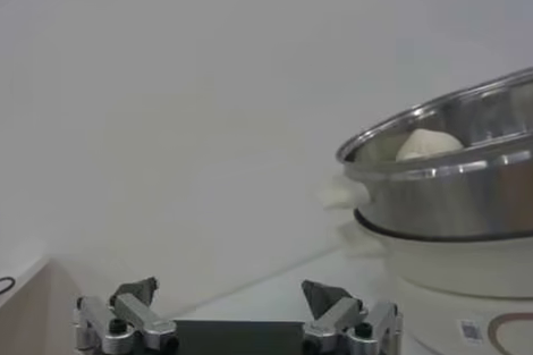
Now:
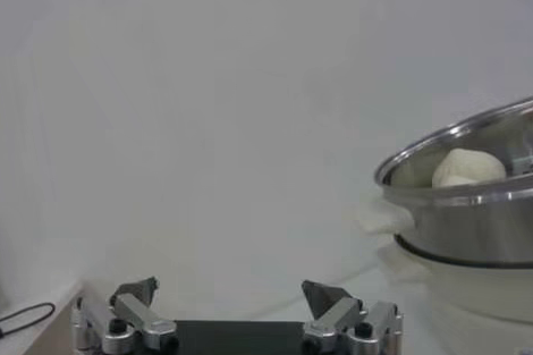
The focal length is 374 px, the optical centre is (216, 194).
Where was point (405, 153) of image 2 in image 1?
[369, 133]
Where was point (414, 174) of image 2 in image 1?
[377, 154]
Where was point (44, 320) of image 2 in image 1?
[3, 294]
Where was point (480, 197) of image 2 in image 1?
[434, 171]
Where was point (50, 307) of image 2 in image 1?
[10, 282]
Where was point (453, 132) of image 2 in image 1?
[416, 113]
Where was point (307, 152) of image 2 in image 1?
[278, 132]
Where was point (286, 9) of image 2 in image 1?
out of view
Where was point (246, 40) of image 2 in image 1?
[219, 15]
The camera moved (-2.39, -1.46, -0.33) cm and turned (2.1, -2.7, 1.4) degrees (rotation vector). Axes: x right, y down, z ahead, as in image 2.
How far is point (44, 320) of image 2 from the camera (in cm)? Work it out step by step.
Match in image 1: (3, 294)
Lens distortion: small
With the camera's turn undone = (3, 294) rotated by (-2.1, 2.7, -1.4) degrees = (26, 311)
Shift in x = 26 - 44 = -18 px
Pixels from centre = 26 - 216 = -190 px
Depth = (focal length * move right - pixels from centre * move ahead) / shift = (374 * (-2.39) - (-190) * (-0.33)) / (-18) = (-893.86 - 62.7) / (-18) = -956.56 / (-18) = 53.1 cm
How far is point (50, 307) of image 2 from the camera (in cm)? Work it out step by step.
Match in image 1: (10, 282)
Lens distortion: small
With the camera's turn undone = (10, 282) rotated by (-2.1, 2.7, -1.4) degrees = (33, 299)
Shift in x = 33 - 50 = -17 px
Pixels from centre = 33 - 216 = -183 px
Depth = (focal length * move right - pixels from centre * move ahead) / shift = (374 * (-2.39) - (-183) * (-0.33)) / (-17) = (-893.86 - 60.39) / (-17) = -954.25 / (-17) = 56.1 cm
